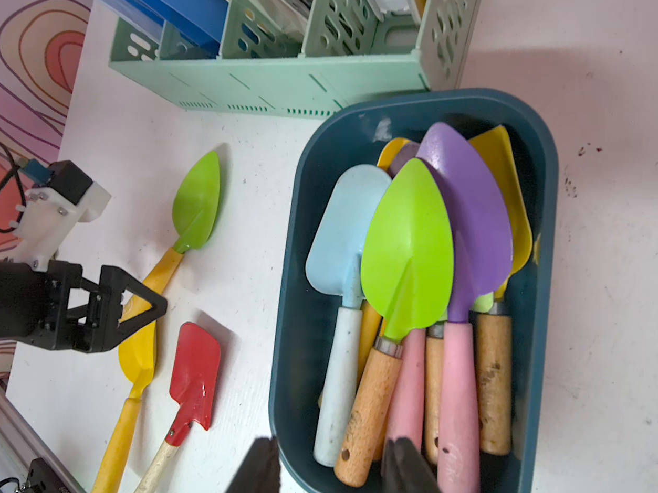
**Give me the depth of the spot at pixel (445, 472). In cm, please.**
around 20.9 centimetres

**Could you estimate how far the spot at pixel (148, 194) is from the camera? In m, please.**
around 0.457 metres

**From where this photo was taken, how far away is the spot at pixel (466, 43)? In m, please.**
around 0.269 metres

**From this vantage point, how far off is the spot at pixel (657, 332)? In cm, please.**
around 20.0 centimetres

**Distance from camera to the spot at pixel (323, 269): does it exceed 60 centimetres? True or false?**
false

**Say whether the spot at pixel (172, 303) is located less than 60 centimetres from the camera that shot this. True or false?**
true

